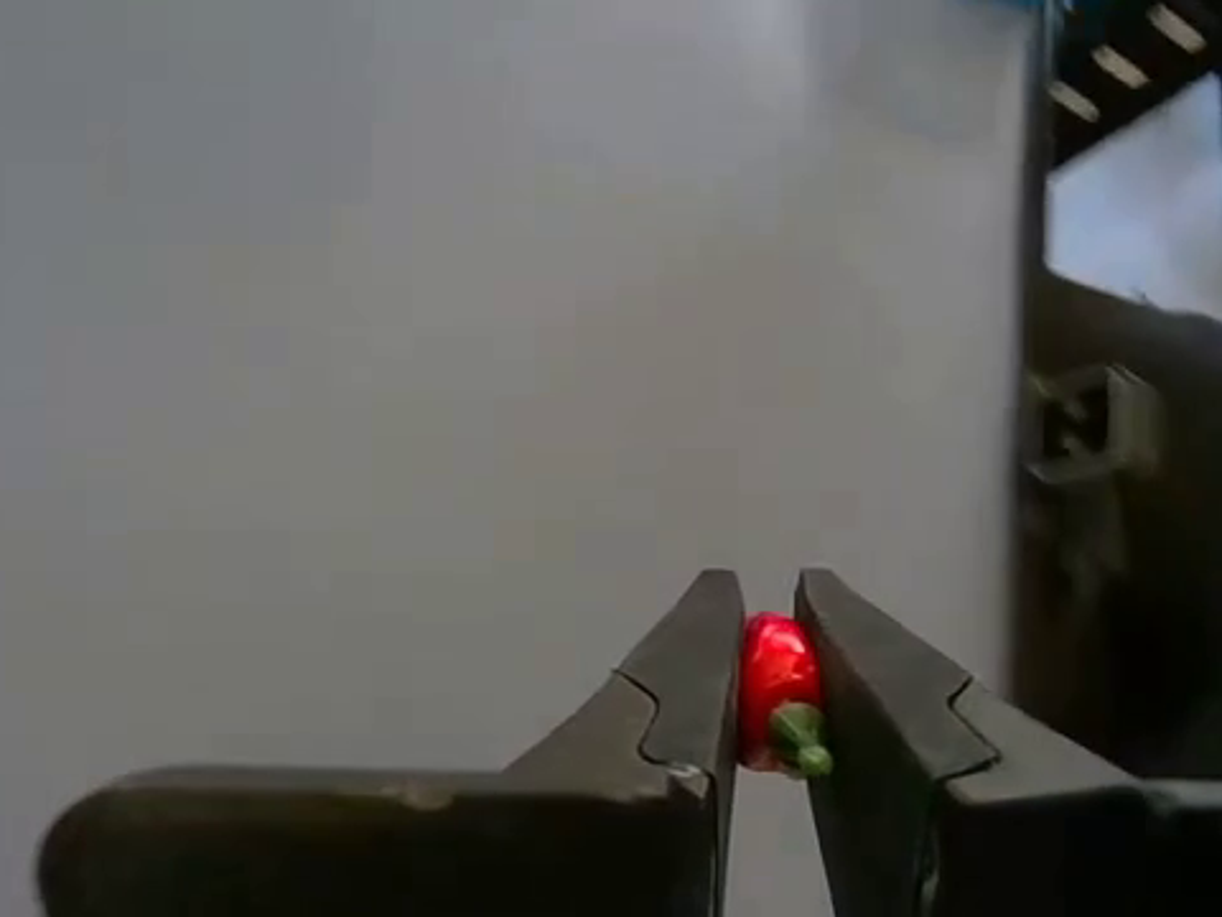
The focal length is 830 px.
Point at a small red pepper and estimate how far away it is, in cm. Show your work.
Pixel: (772, 689)
Opposite edges: (785, 617), (785, 773)
Apparent size = 773 - 617 = 156 px
True size ≈ 1.6 cm
Depth = focal length * true size / apparent size = 830 * 1.6 / 156 = 8.5 cm
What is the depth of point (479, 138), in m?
0.295
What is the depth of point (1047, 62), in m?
0.472
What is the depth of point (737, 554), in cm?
30.7
